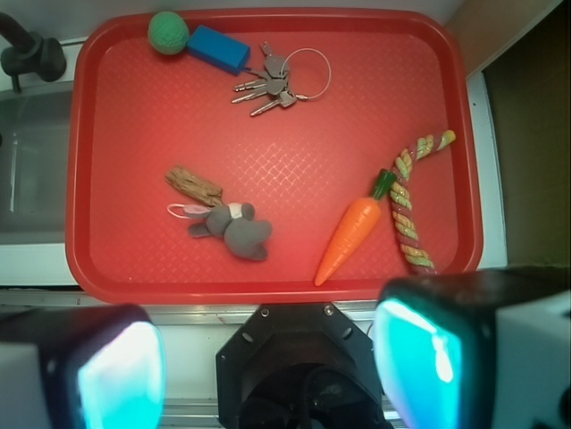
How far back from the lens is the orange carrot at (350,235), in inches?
Around 10.9 inches.
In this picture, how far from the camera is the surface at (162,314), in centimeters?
Around 29.1 centimeters.
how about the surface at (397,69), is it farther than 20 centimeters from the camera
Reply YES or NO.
YES.
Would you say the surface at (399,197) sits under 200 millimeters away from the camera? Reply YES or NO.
NO.
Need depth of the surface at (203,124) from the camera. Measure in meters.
Around 0.304 meters.
